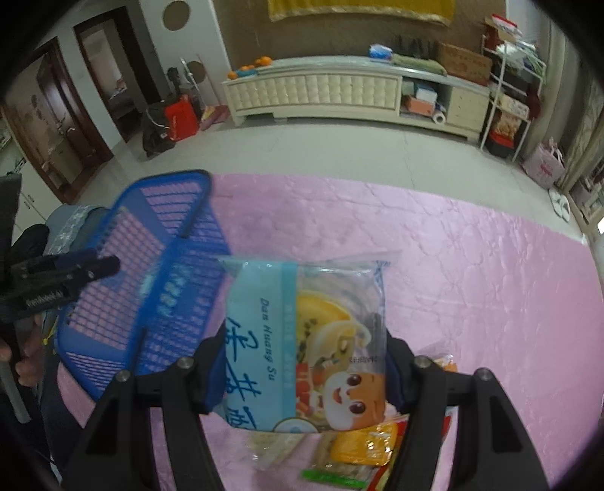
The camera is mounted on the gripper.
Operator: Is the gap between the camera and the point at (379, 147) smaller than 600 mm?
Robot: no
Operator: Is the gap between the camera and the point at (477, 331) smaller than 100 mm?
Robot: no
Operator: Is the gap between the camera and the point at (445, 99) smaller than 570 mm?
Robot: no
